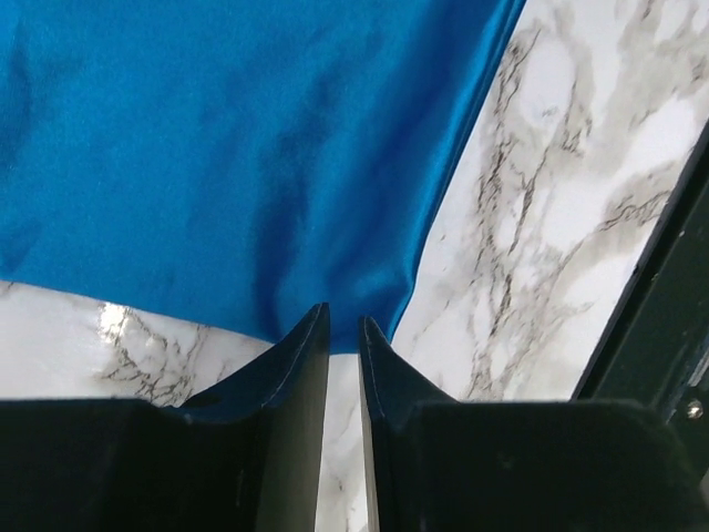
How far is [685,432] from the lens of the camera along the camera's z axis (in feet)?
0.878

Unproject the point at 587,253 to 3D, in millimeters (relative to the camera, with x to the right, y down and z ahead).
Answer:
(112, -9, 209)

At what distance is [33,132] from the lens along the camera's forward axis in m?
0.131

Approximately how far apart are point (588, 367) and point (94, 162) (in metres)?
0.245

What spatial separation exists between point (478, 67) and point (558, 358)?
14.9 centimetres

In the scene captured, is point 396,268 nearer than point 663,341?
Yes

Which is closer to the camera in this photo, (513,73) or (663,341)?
(513,73)

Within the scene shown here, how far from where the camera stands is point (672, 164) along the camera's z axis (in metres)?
0.209

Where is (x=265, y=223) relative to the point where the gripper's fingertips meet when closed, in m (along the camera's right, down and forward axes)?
(-0.027, -0.036, 0.007)

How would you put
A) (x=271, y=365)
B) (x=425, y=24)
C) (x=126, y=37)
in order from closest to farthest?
1. (x=271, y=365)
2. (x=126, y=37)
3. (x=425, y=24)

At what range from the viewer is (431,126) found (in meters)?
0.163

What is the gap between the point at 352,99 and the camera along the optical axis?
153 millimetres

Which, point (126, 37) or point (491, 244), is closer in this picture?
point (126, 37)

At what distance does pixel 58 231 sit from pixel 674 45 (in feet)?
0.846

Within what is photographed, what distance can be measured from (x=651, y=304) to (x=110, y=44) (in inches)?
10.61

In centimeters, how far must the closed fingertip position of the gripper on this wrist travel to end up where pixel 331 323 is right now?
2.6

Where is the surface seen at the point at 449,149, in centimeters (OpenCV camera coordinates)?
(3.6, -4.7, 16.8)

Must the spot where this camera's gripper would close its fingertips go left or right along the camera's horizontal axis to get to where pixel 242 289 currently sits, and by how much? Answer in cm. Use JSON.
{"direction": "left", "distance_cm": 3.6}

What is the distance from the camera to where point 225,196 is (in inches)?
5.90

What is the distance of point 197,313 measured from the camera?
6.28 inches

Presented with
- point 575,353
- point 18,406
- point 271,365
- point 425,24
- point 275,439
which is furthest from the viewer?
point 575,353

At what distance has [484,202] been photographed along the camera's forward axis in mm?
185

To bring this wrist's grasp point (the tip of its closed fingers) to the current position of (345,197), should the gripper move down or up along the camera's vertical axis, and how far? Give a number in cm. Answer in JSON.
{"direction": "up", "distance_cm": 4.6}

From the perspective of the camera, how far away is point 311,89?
0.148 m

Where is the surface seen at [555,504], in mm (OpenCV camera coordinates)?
(14, 16, 30)

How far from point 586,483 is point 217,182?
14.1 cm

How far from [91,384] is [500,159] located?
183 millimetres
